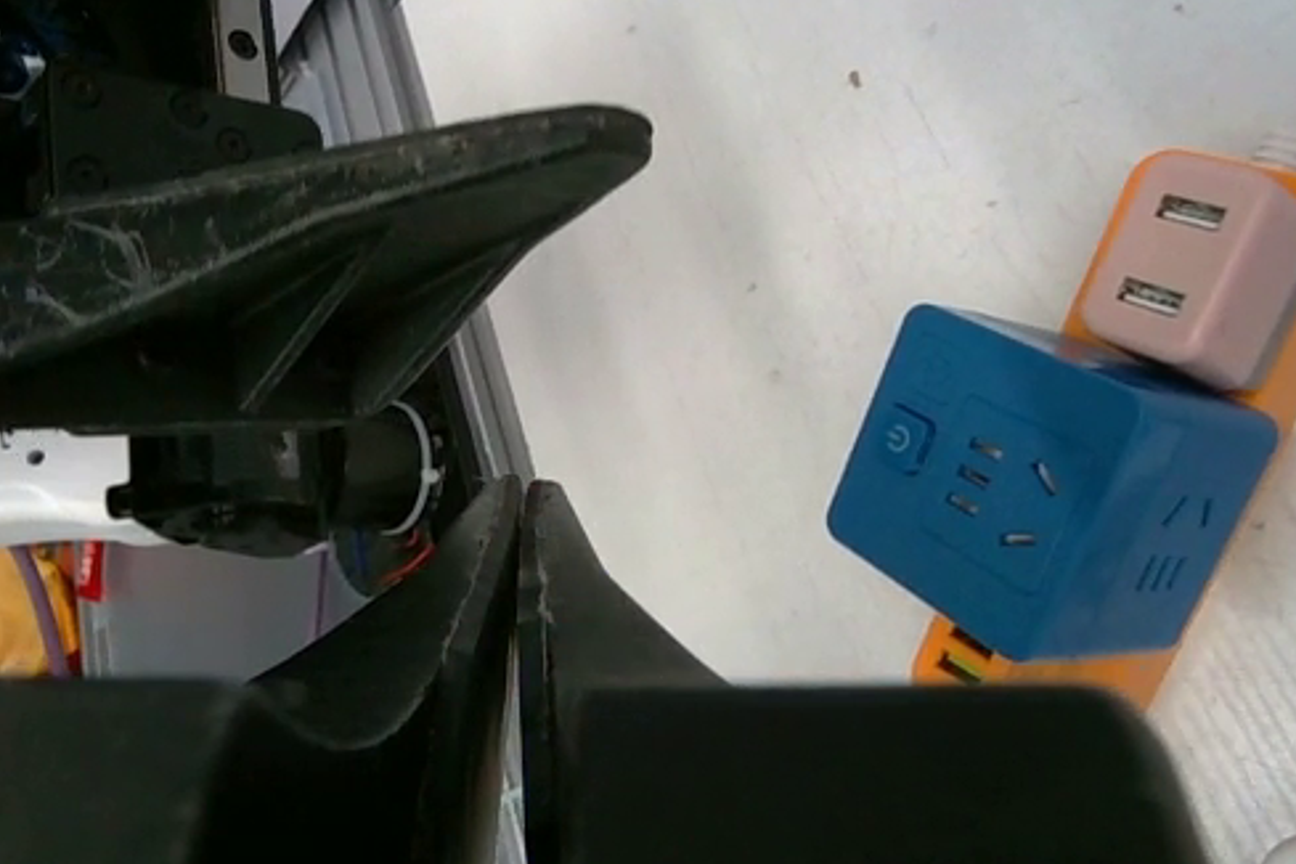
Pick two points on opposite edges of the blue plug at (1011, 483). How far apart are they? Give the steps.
Real span ≈ 8.1 cm
Endpoints: (865, 423), (1213, 567)
Span in the image = √((1213 − 865)² + (567 − 423)²) = 377 px
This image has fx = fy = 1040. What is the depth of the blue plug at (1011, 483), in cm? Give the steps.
Distance = focal length × real span ÷ span in the image = 1040 × 8.1 ÷ 377 = 22.3 cm
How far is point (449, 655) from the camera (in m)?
0.084
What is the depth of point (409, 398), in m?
0.510
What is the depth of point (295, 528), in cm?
43.7
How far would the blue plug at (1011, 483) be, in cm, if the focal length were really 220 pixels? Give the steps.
Distance = focal length × real span ÷ span in the image = 220 × 8.1 ÷ 377 = 4.7 cm
